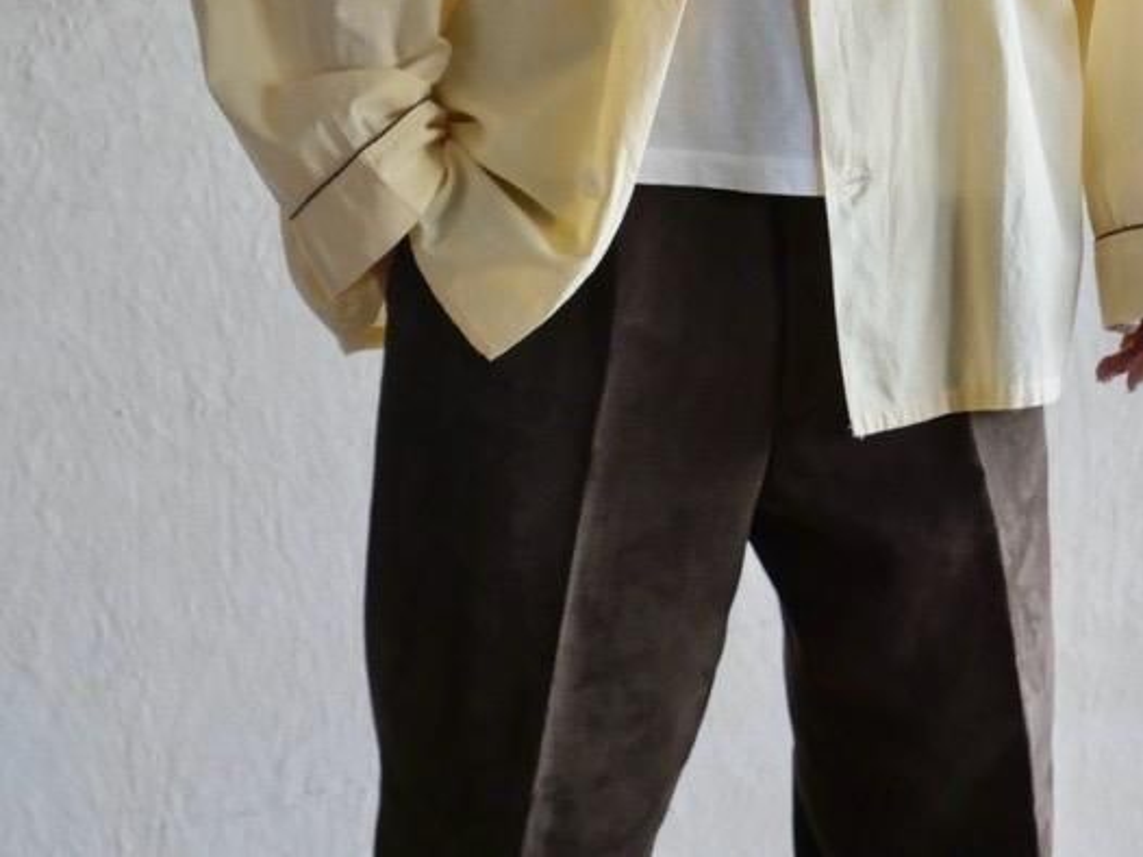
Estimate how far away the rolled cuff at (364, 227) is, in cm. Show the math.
Edges: (432, 101), (338, 342)
True size ≈ 14.0 cm
Apparent size = √((432 − 338)² + (342 − 101)²) = 259 px
Focal length ≈ 4920 px
Depth = focal length × true size / apparent size = 4920 × 14.0 / 259 = 265.9 cm
